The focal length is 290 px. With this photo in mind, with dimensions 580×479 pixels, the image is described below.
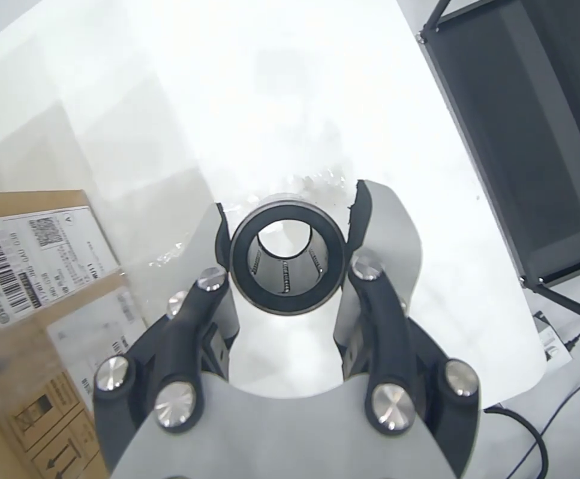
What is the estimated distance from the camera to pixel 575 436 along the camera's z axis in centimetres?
87.3

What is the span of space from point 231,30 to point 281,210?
247 millimetres

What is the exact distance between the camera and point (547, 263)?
2.607ft

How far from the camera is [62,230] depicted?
25.1 centimetres

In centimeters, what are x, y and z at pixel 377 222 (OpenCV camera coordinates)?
(2.7, -0.5, 9.2)

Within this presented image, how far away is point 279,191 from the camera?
28.1 cm

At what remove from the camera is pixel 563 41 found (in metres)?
0.38

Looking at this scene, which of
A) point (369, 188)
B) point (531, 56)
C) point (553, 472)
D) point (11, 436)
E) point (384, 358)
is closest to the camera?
point (384, 358)

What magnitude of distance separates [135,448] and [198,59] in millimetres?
309

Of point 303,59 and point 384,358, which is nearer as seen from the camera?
point 384,358

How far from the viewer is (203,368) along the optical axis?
7.8 cm

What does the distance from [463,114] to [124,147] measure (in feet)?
2.78

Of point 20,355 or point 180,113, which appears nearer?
point 20,355

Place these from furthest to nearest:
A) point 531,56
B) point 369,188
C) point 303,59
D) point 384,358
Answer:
point 531,56, point 303,59, point 369,188, point 384,358

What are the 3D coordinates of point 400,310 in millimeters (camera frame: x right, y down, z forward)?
(28, 19, 77)

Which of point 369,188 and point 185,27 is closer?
point 369,188

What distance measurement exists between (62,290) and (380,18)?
1.180 feet

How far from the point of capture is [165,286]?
31.1 cm

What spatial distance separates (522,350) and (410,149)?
9.28 inches

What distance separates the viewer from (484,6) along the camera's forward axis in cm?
68.0

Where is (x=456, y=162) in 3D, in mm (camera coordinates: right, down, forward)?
(155, -72, 258)

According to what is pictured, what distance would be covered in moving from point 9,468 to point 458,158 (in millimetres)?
377

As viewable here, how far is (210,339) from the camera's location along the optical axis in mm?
84
